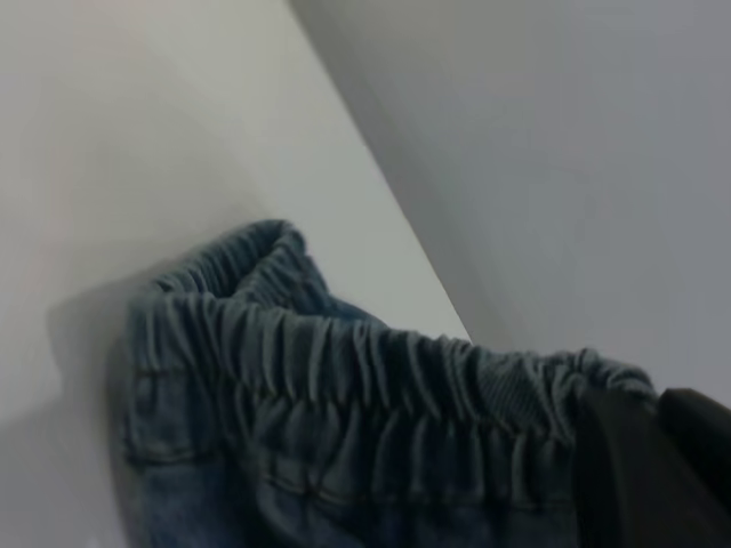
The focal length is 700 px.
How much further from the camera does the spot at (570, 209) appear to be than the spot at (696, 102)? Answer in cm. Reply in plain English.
Around 6.1 cm deeper.

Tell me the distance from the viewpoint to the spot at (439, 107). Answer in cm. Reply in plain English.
Roughly 45.9 cm.

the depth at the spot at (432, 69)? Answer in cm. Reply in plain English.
Estimated at 44.8 cm.

